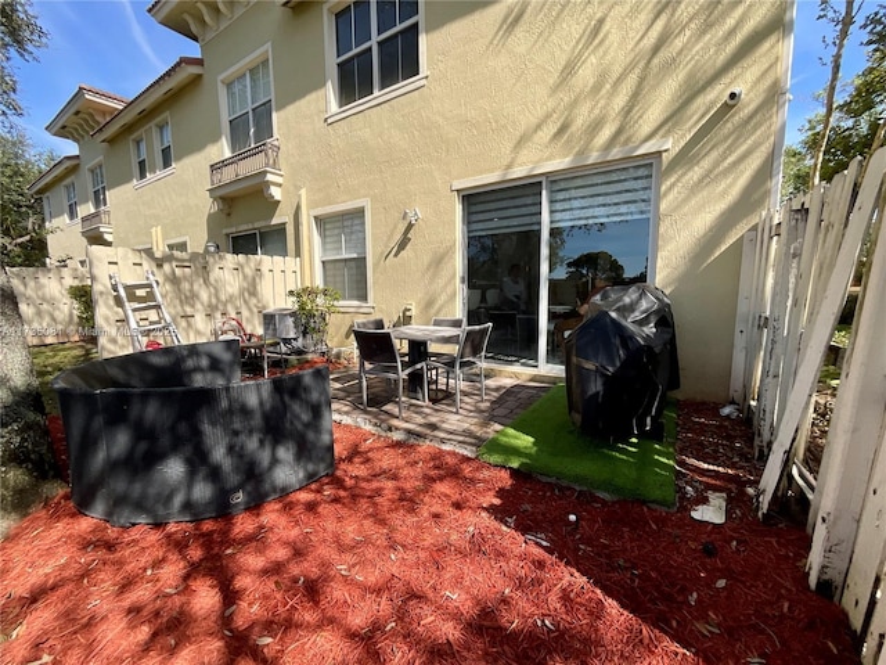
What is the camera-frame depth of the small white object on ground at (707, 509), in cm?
242.5
